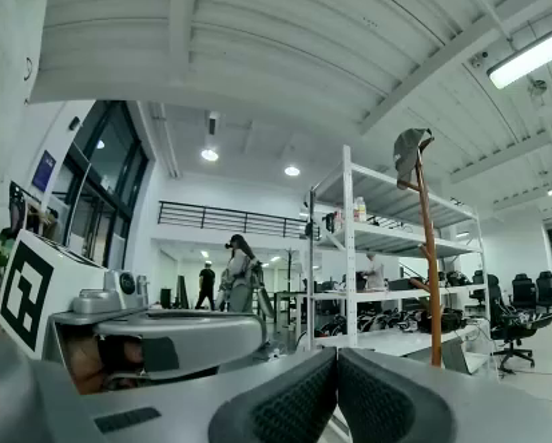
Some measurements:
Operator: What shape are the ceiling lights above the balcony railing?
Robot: They look round.
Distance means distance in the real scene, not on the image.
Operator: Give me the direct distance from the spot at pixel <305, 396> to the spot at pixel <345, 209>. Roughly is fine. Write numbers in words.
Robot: one hundred nine centimetres
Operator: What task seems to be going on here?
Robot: Unclear; the gripper isn't holding anything
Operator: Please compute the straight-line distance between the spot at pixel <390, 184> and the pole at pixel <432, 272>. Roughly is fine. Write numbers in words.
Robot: one hundred two centimetres
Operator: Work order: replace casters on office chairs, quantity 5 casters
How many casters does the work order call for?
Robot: 5 casters
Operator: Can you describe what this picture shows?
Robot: A wide-angle view from a gripper shows a large white room with metal shelving, a wooden stand with a cap on it, office chairs and a few people in the background.
